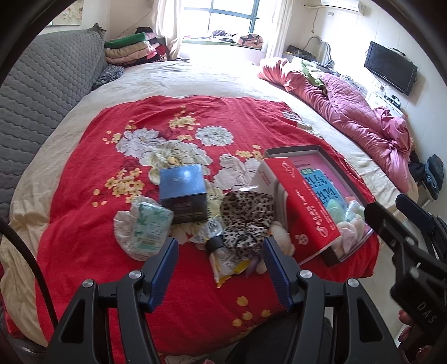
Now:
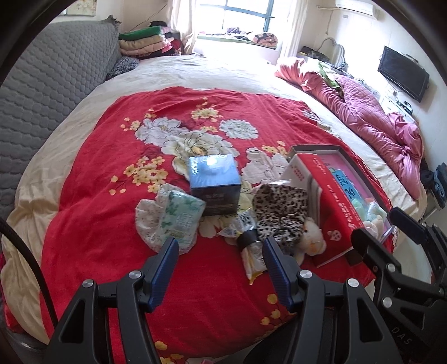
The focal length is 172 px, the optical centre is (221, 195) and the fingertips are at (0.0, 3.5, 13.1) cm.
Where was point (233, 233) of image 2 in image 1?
[201, 239]
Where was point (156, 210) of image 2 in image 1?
[131, 220]
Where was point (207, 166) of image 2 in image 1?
[175, 177]
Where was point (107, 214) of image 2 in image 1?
[91, 225]
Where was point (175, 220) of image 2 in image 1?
[146, 229]
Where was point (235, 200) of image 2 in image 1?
[203, 207]
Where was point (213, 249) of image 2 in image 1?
[184, 254]
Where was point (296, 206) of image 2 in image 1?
[261, 211]
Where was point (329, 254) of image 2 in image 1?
[298, 257]
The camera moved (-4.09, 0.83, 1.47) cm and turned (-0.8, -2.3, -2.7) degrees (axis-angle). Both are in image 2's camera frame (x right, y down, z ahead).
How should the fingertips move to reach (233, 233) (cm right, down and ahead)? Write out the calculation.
Same point in image 1: (201, 239)
Lens distortion: small
Corrected for the turn = (201, 239) rotated by (0.8, 2.3, 2.7) degrees = (206, 235)
Shift in x = 206 - 233 = -27 px
Pixels from centre = 206 - 221 = -15 px
Depth = (focal length * move right - pixels from centre * move ahead) / shift = (172 * (-4.09) - (-15) * 1.47) / (-27) = (-703.48 - (-22.05)) / (-27) = -681.43 / (-27) = 25.2 cm
Right of the camera = (x - centre x) * depth / focal length = (233 - 221) * 25.2 / 172 = 1.8 cm
Down from the camera = (y - centre y) * depth / focal length = (233 - 195) * 25.2 / 172 = 5.6 cm
Offset = (right, down, depth) - fingertips = (1.8, 5.6, 25.2) - (0.0, 3.5, 13.1) = (1.8, 2.1, 12.1) cm
Between the fingers? no
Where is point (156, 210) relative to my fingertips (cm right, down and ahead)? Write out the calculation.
Same point in image 1: (131, 220)
Lens distortion: too large to triangulate
Estimated depth: about 23.9 cm
Right of the camera: about -9.5 cm
Down from the camera: about 2.1 cm
Offset = (right, down, depth) - fingertips = (-9.5, 2.1, 23.9) - (0.0, 3.5, 13.1) = (-9.5, -1.4, 10.8) cm
Between the fingers? no
